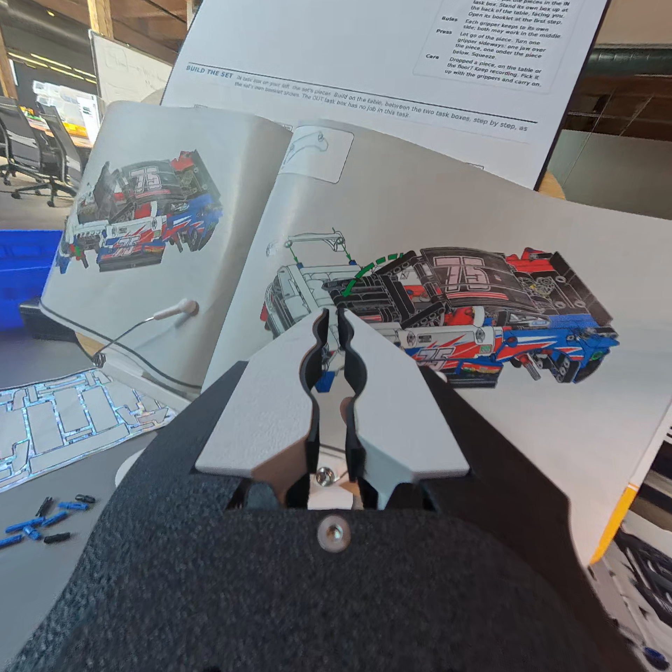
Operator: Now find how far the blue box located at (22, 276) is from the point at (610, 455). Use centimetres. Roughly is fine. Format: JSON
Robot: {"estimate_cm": 71}
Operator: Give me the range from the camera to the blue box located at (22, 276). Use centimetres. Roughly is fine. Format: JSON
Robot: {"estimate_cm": 43}
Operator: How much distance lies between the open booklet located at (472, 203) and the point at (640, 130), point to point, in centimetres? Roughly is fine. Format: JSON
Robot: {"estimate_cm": 577}
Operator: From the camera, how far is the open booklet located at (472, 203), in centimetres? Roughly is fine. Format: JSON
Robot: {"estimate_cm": 16}
